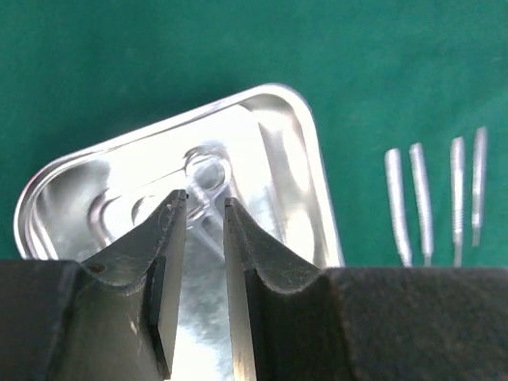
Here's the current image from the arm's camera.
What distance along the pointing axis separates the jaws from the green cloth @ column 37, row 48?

0.077 m

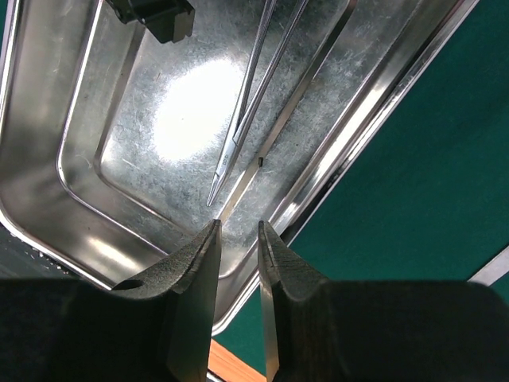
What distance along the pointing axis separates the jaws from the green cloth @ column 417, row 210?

0.019 m

